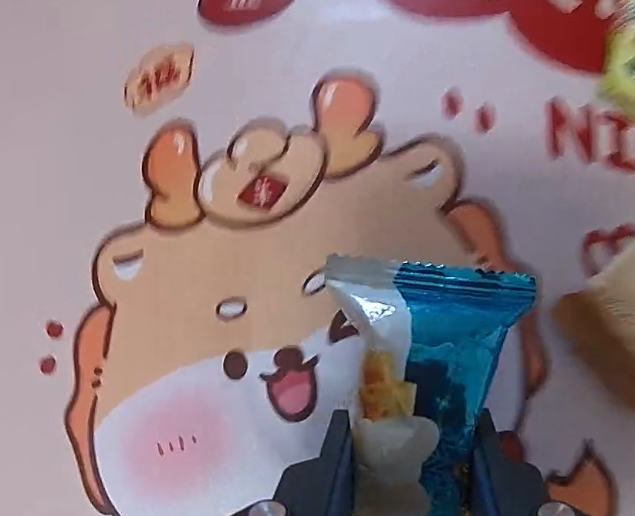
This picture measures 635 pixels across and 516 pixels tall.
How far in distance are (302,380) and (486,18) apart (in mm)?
187

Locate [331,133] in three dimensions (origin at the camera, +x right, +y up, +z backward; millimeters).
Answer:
(4, 50, -186)

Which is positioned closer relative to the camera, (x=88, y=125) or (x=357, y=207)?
(x=357, y=207)

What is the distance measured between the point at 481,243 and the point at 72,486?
0.18 m

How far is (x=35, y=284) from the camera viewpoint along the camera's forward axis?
0.18m

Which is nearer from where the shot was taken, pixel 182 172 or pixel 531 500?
pixel 531 500

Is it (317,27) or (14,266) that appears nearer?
(14,266)

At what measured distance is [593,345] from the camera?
141 mm

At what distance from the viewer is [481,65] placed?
0.19 metres

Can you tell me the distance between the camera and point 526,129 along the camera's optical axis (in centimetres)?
17.8

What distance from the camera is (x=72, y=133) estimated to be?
20.7cm

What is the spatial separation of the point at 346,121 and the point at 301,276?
67mm

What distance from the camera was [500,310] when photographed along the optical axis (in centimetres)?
9.4

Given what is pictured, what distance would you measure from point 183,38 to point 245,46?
0.123 ft

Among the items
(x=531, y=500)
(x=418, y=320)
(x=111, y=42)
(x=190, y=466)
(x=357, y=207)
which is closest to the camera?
(x=531, y=500)

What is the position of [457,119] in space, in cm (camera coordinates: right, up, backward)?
(5.5, 5.8, -18.3)

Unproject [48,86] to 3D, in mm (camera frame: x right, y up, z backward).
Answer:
(-153, 98, -223)

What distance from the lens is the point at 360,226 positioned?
17.2 centimetres

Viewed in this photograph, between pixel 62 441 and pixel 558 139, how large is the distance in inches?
9.29

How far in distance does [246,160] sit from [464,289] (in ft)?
0.39

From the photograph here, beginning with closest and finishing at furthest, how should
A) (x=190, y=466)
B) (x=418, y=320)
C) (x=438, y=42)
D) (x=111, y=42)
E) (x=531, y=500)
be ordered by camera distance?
1. (x=531, y=500)
2. (x=418, y=320)
3. (x=190, y=466)
4. (x=438, y=42)
5. (x=111, y=42)

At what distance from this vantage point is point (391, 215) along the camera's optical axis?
172mm

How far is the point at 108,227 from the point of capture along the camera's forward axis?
0.19 m
